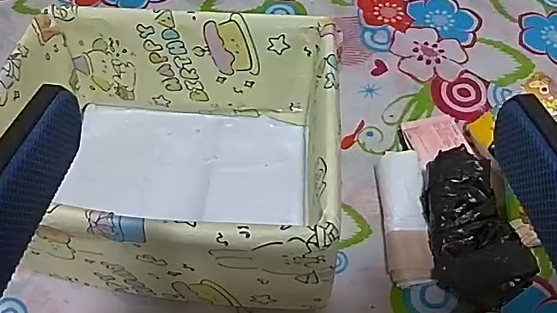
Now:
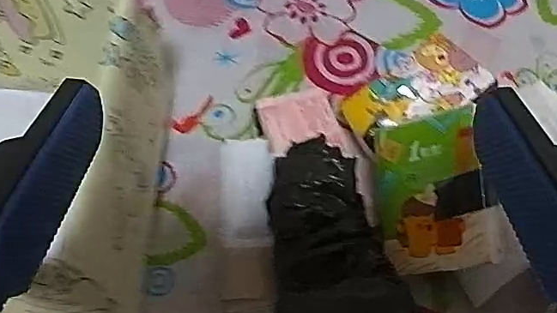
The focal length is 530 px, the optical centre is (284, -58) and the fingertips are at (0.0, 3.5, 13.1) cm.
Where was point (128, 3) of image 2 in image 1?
[332, 44]
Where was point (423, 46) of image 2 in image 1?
[529, 81]
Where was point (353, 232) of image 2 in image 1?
[490, 215]
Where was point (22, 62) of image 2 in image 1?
[215, 90]
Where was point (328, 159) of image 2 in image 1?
[470, 160]
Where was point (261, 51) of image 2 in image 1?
[397, 85]
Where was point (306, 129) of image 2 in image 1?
[443, 144]
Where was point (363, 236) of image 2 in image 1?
[496, 217]
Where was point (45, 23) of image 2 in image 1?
[247, 58]
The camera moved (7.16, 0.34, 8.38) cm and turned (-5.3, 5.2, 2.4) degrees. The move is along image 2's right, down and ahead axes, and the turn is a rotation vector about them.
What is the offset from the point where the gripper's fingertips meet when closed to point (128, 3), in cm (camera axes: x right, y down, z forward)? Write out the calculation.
Match in image 1: (332, 44)
Lens distortion: small
Corrected for the turn = (332, 44) rotated by (5.3, -5.2, -2.4) degrees = (287, -7)
Disparity in x = 287 − 128 = 159 px
Pixels from centre = 287 − 284 = 3 px
Depth = (focal length × move right − pixels from centre × move ahead) / disparity = (530 × 7.16 − 3 × 8.38) / 159 = (3794.8 − 25.14) / 159 = 3769.66 / 159 = 23.7 cm
Right of the camera ≈ -7.2 cm
Down from the camera ≈ 2.8 cm
Offset = (right, down, depth) − fingertips = (-7.2, 2.8, 23.7) − (0.0, 3.5, 13.1) = (-7.2, -0.7, 10.6) cm
Between the fingers? no
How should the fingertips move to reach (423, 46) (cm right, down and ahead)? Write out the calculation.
Match in image 1: (529, 81)
Lens distortion: too large to triangulate
Depth by eye ≈ 28.1 cm
Right of the camera ≈ 7.7 cm
Down from the camera ≈ 5.7 cm
Offset = (right, down, depth) − fingertips = (7.7, 5.7, 28.1) − (0.0, 3.5, 13.1) = (7.7, 2.2, 15.0) cm
Between the fingers? no
